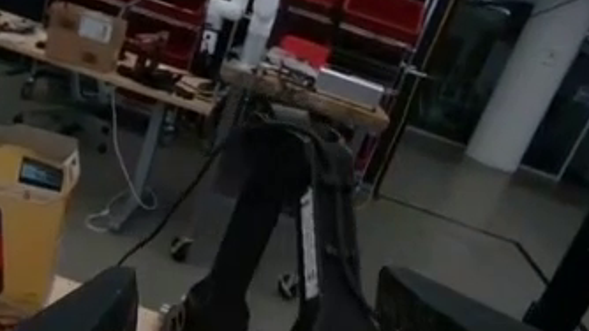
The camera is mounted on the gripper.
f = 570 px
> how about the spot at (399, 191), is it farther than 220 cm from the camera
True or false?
true
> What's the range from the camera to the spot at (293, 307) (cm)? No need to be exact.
It's about 285 cm away.
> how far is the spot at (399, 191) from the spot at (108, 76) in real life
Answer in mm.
3293 mm
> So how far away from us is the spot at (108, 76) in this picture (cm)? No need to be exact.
Around 259 cm.
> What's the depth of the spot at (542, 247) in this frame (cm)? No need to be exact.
It's roughly 517 cm from the lens.
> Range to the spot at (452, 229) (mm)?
4826 mm.
